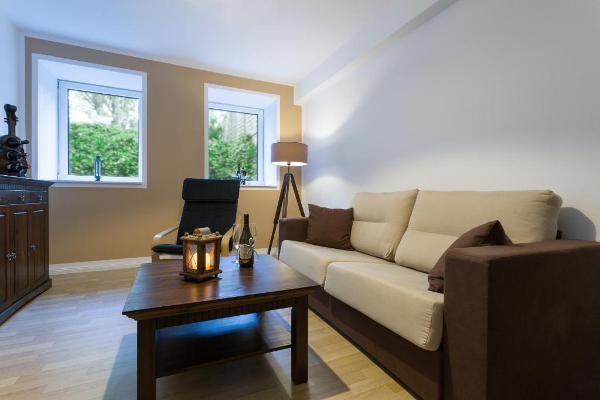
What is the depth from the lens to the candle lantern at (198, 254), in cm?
142.0
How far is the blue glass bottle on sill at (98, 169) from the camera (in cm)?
343.6
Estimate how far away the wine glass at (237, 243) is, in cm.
172.9
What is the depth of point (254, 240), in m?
1.725
